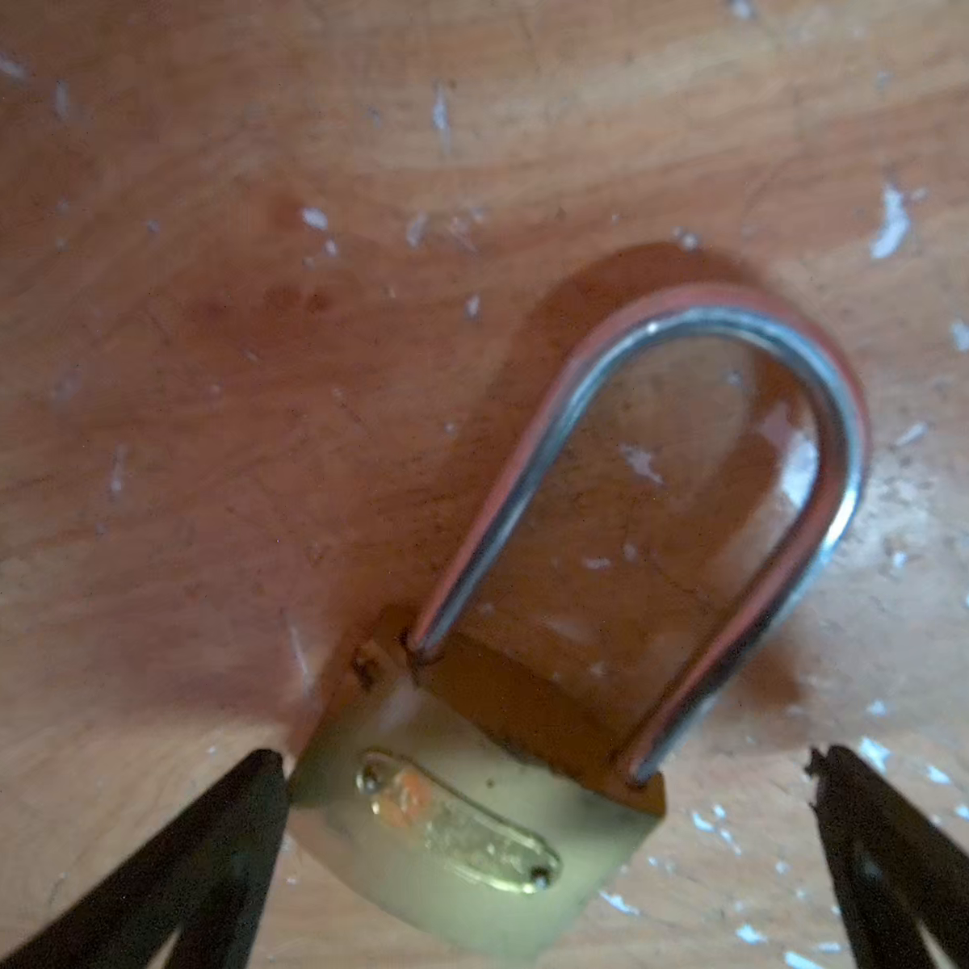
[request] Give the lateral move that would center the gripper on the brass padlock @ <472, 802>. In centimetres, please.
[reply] 1.1 cm left
